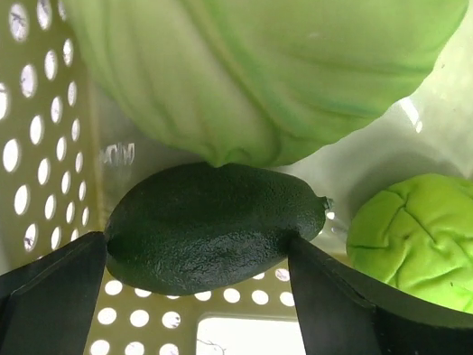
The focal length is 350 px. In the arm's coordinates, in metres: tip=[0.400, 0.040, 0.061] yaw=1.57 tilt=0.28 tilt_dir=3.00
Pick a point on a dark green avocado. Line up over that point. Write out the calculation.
Dark green avocado: pixel (199, 228)
Where the gripper would land: (194, 245)
Gap right in the picture ~ 0.003 m
Gap up in the picture ~ 0.016 m
Picture right, in the arm's axes = (cos(yaw), sin(yaw)) = (cos(1.57), sin(1.57)) = (0.001, 1.000)
Picture up, in the arm's axes = (-sin(yaw), cos(yaw)) = (-1.000, 0.001)
Move = gap right * picture right + gap up * picture up = 0.003 * (0.001, 1.000) + 0.016 * (-1.000, 0.001) = (-0.016, 0.003) m
Goal = tip + move = (0.400, 0.040) + (-0.016, 0.003) = (0.384, 0.043) m
Length of the move = sqrt((-0.016)**2 + 0.003**2) = 0.016 m
Lined up to begin with (within 0.02 m)? 0.016 < 0.02, so yes
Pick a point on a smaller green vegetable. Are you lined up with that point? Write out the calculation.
Smaller green vegetable: pixel (421, 237)
Where the gripper would land: (194, 245)
Gap right in the picture ~ 0.091 m
Gap up in the picture ~ 0.008 m
Picture right, in the arm's axes = (cos(yaw), sin(yaw)) = (cos(1.57), sin(1.57)) = (0.001, 1.000)
Picture up, in the arm's axes = (-sin(yaw), cos(yaw)) = (-1.000, 0.001)
Move = gap right * picture right + gap up * picture up = 0.091 * (0.001, 1.000) + 0.008 * (-1.000, 0.001) = (-0.008, 0.091) m
Goal = tip + move = (0.400, 0.040) + (-0.008, 0.091) = (0.392, 0.131) m
Length of the move = sqrt((-0.008)**2 + 0.091**2) = 0.091 m
Lined up (within 0.02 m)? 0.091 >= 0.02, so no
